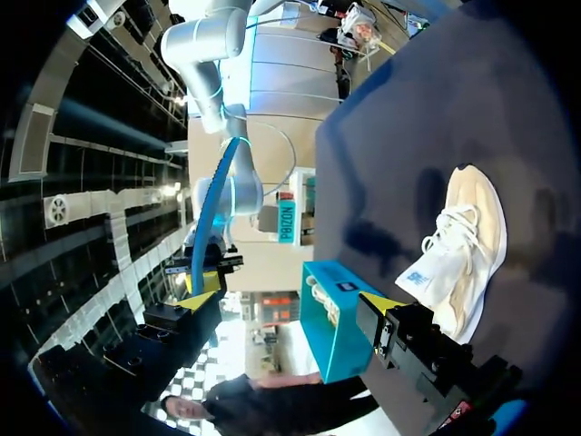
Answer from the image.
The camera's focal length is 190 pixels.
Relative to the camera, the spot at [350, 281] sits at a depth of 54.7 centimeters.
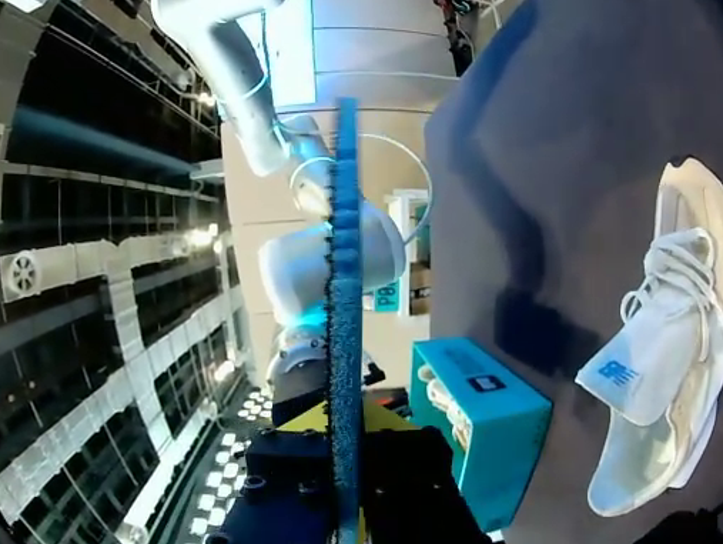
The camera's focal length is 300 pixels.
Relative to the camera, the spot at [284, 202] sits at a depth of 213.3 centimeters.
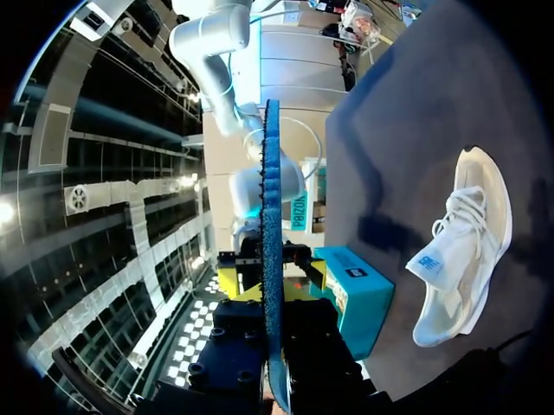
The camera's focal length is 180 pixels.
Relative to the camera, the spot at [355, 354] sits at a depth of 38.9 centimeters.
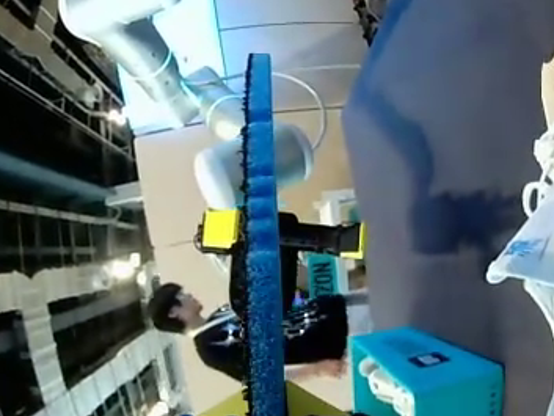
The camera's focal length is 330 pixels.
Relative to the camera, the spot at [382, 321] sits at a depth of 84.9 centimeters.
